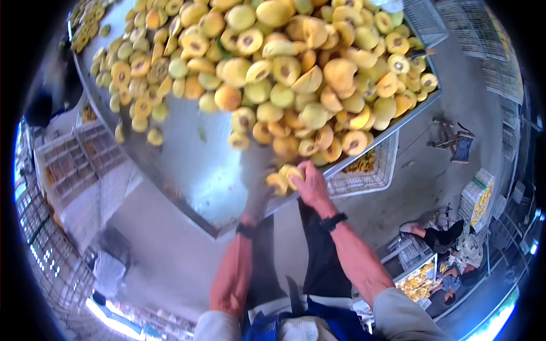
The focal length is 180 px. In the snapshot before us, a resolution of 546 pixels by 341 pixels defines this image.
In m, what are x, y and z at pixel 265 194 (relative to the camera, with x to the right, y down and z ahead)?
(-0.040, 0.051, 0.454)

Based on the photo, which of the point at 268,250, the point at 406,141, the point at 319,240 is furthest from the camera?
the point at 406,141

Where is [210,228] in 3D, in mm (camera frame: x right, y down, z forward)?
(-298, 223, 670)

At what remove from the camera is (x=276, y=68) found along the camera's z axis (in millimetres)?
343

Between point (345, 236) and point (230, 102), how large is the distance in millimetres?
430

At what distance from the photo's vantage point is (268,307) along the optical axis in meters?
0.421

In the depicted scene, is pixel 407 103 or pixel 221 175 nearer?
pixel 407 103

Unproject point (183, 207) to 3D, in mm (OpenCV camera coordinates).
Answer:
(-409, 137, 645)

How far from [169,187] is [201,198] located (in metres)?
0.145

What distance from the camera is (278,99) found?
0.383m

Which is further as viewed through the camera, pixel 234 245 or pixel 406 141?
pixel 406 141

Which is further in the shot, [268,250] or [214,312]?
[268,250]

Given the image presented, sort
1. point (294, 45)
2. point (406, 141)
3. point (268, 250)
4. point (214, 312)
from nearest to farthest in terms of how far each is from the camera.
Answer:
point (214, 312)
point (294, 45)
point (268, 250)
point (406, 141)

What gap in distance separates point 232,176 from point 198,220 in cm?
27.3

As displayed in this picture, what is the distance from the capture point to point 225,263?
0.349 meters

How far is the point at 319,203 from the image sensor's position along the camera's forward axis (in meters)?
0.409

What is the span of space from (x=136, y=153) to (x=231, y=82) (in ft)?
1.596

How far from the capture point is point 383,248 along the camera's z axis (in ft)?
4.625

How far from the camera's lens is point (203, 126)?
1.622 feet

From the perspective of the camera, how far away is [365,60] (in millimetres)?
284

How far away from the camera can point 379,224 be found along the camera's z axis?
4.126 feet

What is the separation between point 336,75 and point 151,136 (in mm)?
589

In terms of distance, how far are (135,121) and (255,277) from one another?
72.4cm
